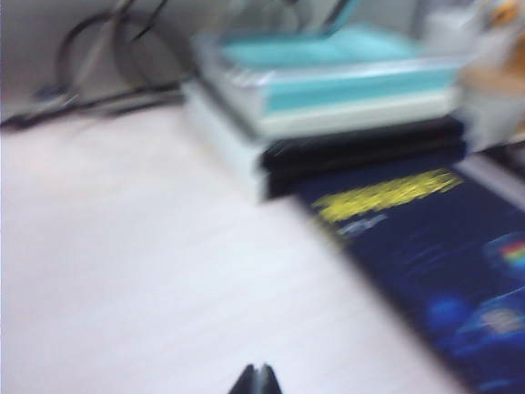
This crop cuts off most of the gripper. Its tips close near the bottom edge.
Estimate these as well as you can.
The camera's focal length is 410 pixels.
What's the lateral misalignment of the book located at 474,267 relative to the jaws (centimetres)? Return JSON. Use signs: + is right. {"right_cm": 14.0}
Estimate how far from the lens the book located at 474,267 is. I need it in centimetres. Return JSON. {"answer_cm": 31.3}
